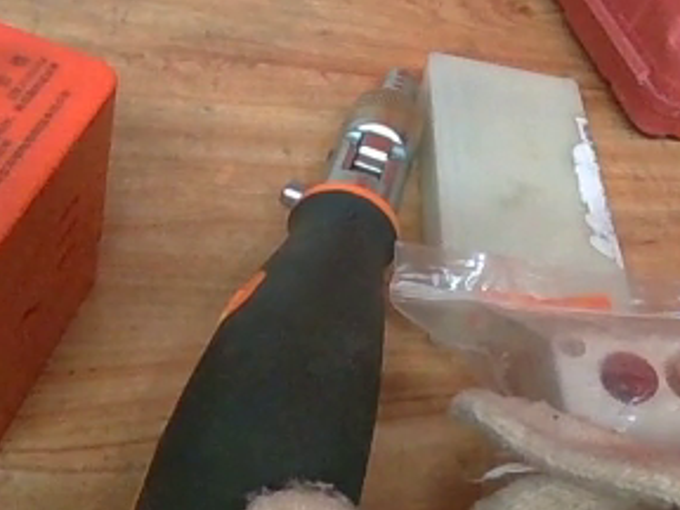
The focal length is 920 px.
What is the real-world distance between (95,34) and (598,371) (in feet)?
0.585

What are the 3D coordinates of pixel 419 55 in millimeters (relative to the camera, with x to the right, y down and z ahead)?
(26, -66, 302)

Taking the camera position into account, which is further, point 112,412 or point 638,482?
point 112,412

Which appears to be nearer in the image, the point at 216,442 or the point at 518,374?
the point at 216,442

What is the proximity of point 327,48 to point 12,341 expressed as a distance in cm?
16.1

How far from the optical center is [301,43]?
11.51 inches

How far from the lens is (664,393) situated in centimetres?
17.7

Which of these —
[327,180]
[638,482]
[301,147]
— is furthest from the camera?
[301,147]

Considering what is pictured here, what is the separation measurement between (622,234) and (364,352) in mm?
120

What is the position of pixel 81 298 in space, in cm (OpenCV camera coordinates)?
(-5.4, 0.9, 20.1)

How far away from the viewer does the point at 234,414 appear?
0.155 metres

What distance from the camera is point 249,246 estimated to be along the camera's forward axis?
23.0 cm

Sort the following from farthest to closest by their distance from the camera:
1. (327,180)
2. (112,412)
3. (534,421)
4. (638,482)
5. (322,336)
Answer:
(327,180), (112,412), (322,336), (534,421), (638,482)

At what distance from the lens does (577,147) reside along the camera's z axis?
10.04 inches

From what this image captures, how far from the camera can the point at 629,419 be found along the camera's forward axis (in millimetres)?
170

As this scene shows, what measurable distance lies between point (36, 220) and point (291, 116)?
0.405ft

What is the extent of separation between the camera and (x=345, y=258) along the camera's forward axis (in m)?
0.193

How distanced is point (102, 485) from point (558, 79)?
176mm

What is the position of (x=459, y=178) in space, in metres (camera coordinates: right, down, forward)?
(0.031, -0.020, 0.236)

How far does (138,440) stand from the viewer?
0.189m

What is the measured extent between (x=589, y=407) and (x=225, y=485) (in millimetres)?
71

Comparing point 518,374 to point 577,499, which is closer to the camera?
point 577,499

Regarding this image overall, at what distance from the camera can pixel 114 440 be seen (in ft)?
0.617
